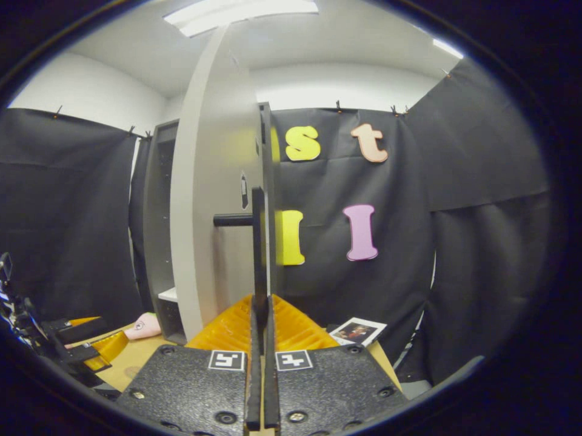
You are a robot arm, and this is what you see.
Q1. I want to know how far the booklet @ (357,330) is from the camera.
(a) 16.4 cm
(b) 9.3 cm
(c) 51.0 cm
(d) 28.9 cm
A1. c

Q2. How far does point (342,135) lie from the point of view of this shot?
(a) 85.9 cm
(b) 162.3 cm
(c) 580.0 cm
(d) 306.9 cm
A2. a

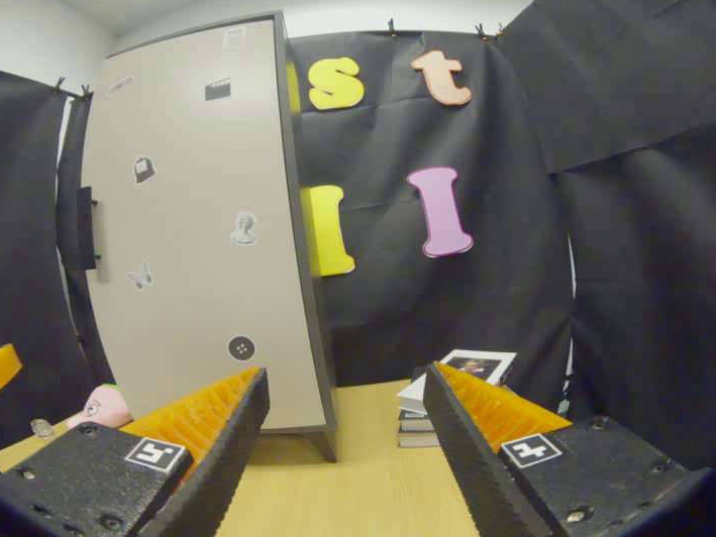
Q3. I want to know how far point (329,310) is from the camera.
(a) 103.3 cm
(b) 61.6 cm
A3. a

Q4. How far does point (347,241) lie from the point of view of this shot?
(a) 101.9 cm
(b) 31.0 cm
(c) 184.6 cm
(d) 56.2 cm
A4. a

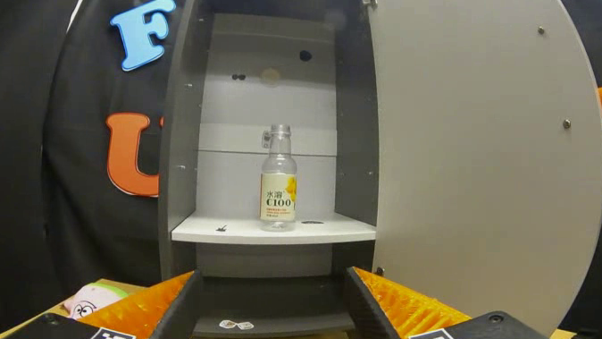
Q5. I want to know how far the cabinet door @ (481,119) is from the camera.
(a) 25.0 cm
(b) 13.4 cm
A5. a

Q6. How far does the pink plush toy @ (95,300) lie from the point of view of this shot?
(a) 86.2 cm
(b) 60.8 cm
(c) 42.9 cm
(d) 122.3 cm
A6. c

